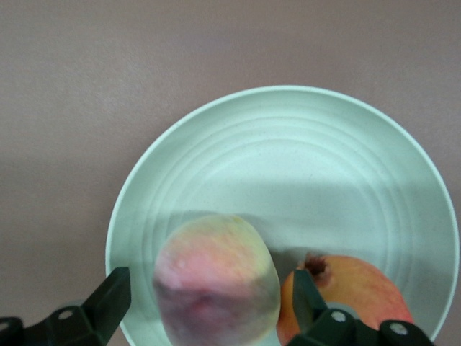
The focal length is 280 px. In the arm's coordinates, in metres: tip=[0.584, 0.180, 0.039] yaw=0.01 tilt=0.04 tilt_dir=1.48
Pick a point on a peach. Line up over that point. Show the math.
Peach: at (217, 284)
Spot straight below the gripper: (213, 275)
Error right in the picture ~ 0.003 m
Error up in the picture ~ 0.008 m, ignoring height (the point only appears below the landing spot because of the viewpoint)
Picture right, in the arm's axes = (cos(yaw), sin(yaw)) = (cos(0.01), sin(0.01)) = (1.000, 0.010)
Picture up, in the arm's axes = (-sin(yaw), cos(yaw)) = (-0.010, 1.000)
Move = error right * picture right + error up * picture up = 0.003 * (1.000, 0.010) + 0.008 * (-0.010, 1.000) = (0.003, 0.008) m
Goal = tip + move = (0.584, 0.180) + (0.003, 0.008) = (0.587, 0.188) m
Distance to move = sqrt(0.003**2 + 0.008**2) = 0.009 m
Lined up before moving (within 0.02 m)? 0.009 < 0.02, so yes
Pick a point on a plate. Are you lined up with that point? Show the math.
Plate: at (318, 169)
Spot straight below the gripper: (213, 275)
Error right in the picture ~ 0.072 m
Error up in the picture ~ 0.059 m
Picture right, in the arm's axes = (cos(yaw), sin(yaw)) = (cos(0.01), sin(0.01)) = (1.000, 0.010)
Picture up, in the arm's axes = (-sin(yaw), cos(yaw)) = (-0.010, 1.000)
Move = error right * picture right + error up * picture up = 0.072 * (1.000, 0.010) + 0.059 * (-0.010, 1.000) = (0.071, 0.060) m
Goal = tip + move = (0.584, 0.180) + (0.071, 0.060) = (0.655, 0.240) m
Distance to move = sqrt(0.071**2 + 0.060**2) = 0.093 m
Lined up (within 0.02 m)? 0.093 >= 0.02, so no
